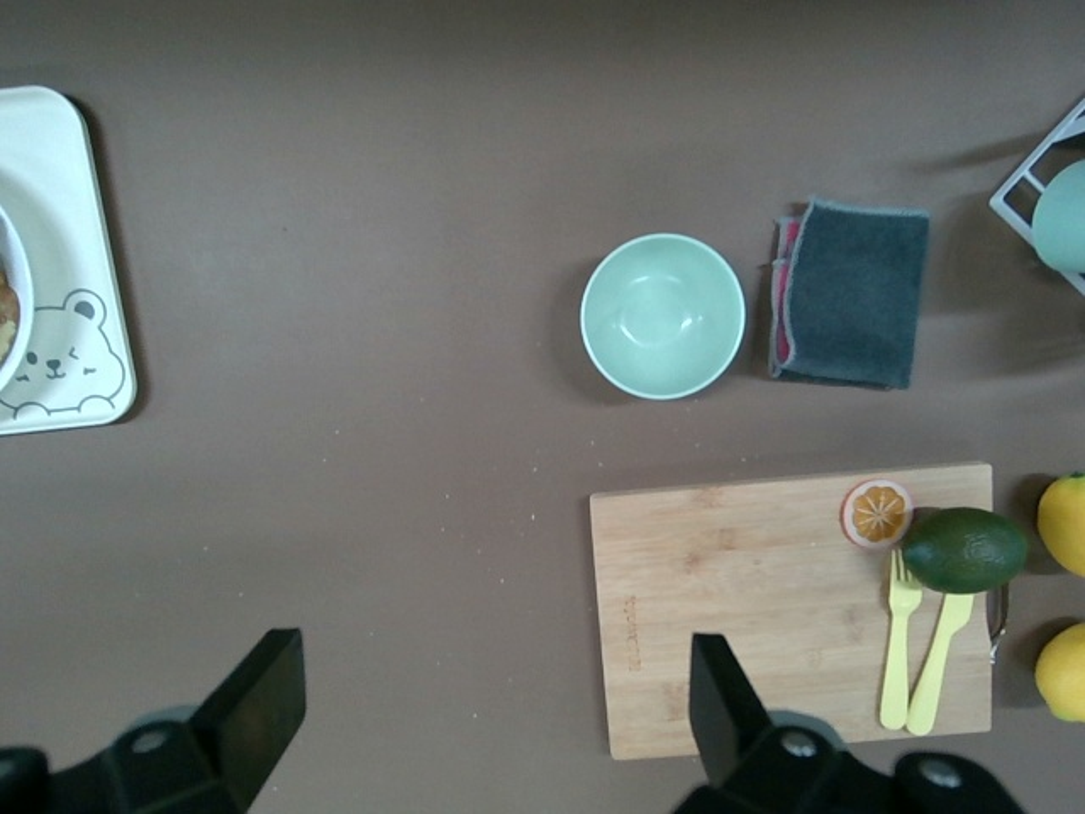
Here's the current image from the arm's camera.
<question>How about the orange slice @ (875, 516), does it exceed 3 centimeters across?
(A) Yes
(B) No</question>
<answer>A</answer>
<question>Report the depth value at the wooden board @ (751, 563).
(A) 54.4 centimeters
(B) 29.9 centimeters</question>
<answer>A</answer>
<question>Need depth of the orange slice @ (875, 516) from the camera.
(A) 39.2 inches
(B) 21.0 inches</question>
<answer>B</answer>
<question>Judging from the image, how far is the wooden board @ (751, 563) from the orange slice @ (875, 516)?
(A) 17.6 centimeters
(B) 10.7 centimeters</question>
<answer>B</answer>
